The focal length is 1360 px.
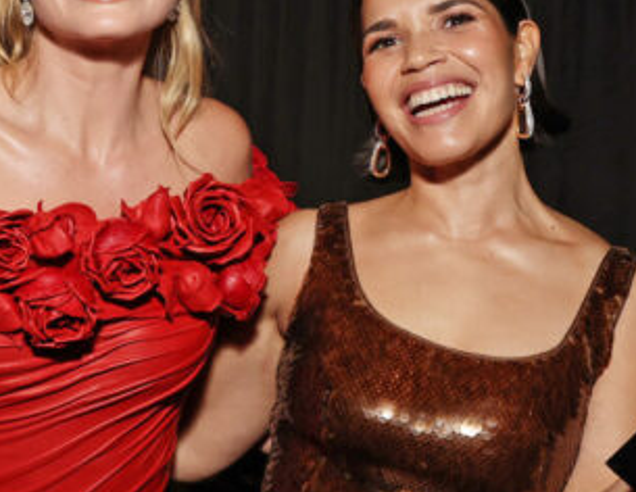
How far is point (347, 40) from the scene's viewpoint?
448cm

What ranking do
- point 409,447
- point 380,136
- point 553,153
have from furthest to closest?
point 553,153
point 380,136
point 409,447

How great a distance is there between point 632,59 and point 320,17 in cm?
104

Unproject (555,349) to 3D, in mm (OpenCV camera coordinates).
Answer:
(264, 115, 1503)

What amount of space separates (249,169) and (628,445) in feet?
2.70

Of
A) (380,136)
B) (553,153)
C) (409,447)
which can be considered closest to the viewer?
(409,447)

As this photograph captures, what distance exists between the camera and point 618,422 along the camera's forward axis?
1.50 m

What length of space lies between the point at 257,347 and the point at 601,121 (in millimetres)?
2763

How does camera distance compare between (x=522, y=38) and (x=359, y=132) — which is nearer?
(x=522, y=38)

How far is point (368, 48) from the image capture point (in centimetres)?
164

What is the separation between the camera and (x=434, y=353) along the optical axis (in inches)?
59.1

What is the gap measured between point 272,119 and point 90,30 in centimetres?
311

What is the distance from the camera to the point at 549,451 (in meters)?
1.48

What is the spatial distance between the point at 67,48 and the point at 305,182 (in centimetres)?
296

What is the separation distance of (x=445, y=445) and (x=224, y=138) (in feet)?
1.82

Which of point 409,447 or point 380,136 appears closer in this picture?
point 409,447

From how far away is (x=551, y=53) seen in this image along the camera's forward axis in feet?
14.1

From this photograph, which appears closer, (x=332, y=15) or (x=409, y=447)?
(x=409, y=447)

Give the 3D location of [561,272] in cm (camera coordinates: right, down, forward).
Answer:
(28, 3, 158)

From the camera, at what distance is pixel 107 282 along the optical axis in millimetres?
1525

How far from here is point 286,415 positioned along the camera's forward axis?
158 centimetres

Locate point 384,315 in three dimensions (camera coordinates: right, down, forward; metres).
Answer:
(0.08, 0.08, 1.54)

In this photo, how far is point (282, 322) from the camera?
1681 mm
